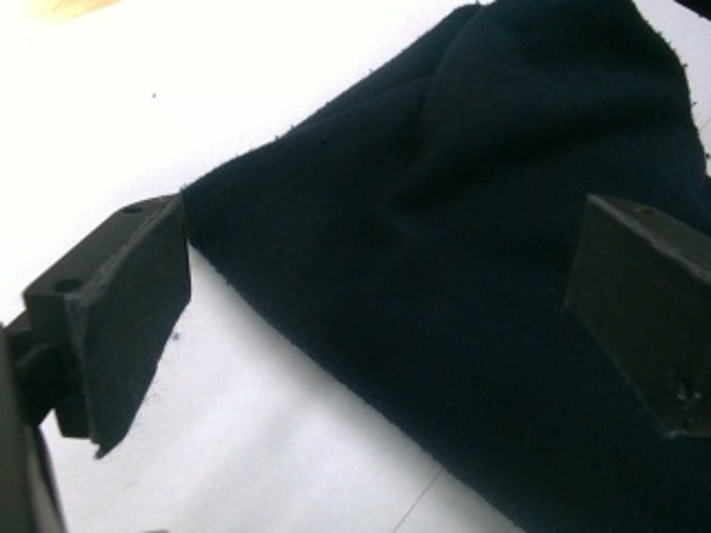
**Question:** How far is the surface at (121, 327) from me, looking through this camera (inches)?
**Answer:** Estimated at 3.0 inches.

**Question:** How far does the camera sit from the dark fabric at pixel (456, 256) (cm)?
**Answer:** Its depth is about 21.1 centimetres.

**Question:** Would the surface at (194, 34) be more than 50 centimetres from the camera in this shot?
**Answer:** no

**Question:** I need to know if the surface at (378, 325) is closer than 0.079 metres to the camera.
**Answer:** no

